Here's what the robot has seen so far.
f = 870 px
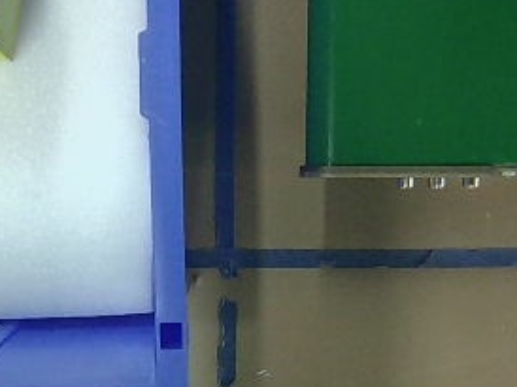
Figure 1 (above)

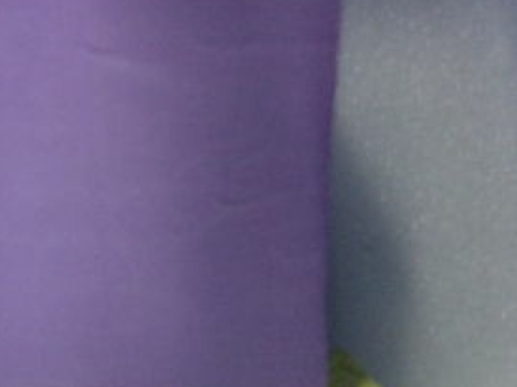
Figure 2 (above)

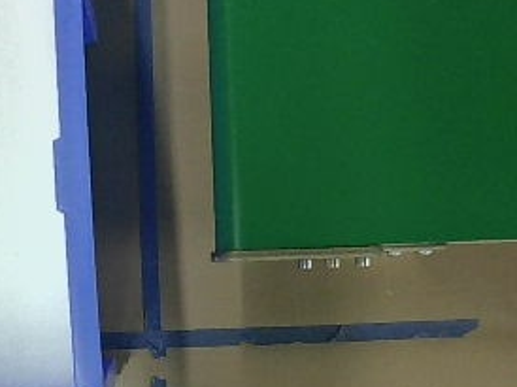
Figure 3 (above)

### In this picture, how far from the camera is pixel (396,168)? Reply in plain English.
It's about 43.8 centimetres away.

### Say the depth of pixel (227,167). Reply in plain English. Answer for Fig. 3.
Around 43.0 centimetres.

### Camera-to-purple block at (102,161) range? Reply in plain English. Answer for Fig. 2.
Around 11.3 centimetres.

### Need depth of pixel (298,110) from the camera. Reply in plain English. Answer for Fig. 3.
Estimated at 43.5 centimetres.

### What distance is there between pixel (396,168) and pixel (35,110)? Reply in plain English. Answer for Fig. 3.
Roughly 18.6 centimetres.

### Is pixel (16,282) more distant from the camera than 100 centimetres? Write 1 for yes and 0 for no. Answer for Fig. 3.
0

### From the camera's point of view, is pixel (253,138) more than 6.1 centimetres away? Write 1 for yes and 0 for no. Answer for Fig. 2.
1

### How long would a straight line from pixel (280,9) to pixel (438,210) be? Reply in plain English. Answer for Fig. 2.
Around 6.8 centimetres.

